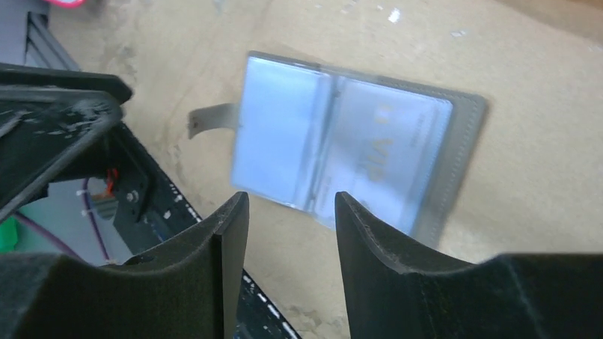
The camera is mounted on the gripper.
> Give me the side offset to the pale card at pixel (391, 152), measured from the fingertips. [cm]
5.6 cm to the right
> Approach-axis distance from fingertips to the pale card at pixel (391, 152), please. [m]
0.038 m
